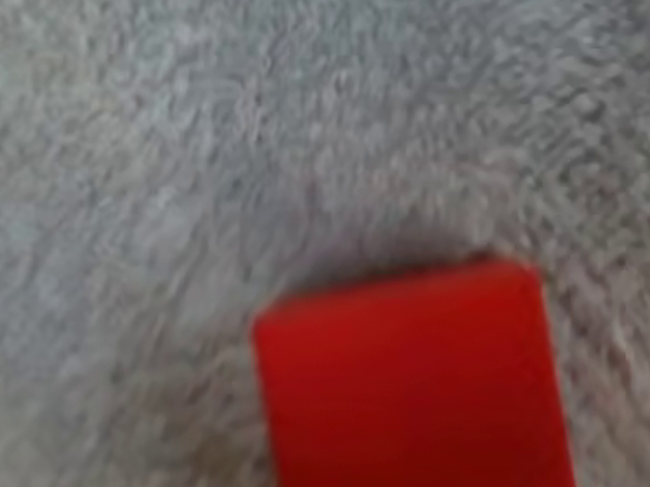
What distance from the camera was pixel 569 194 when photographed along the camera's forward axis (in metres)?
0.180

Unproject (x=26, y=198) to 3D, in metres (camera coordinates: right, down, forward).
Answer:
(-0.050, -0.008, 0.184)

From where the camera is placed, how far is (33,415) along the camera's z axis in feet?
0.606

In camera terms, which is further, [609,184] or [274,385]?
[609,184]

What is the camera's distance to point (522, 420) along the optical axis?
140mm

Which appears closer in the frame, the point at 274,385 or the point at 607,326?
the point at 274,385

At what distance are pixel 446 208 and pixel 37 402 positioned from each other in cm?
7.7

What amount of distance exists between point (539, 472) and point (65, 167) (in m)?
0.095

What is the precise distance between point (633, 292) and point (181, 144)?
82mm

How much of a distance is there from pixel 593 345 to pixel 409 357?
53mm

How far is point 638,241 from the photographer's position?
18.0 centimetres

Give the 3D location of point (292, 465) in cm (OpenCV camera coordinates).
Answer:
(-0.4, 3.0, 14.2)

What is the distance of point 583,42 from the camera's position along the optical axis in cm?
18.0

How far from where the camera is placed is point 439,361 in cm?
14.1

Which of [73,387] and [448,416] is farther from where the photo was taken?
[73,387]

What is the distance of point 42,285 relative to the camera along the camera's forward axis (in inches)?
7.25

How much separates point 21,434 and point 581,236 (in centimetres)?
10.1

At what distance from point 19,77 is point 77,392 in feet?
0.177

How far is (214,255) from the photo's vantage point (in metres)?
0.183

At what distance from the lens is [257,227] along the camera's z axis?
0.183m

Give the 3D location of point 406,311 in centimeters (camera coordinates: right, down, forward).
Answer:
(1.1, 0.9, 14.2)
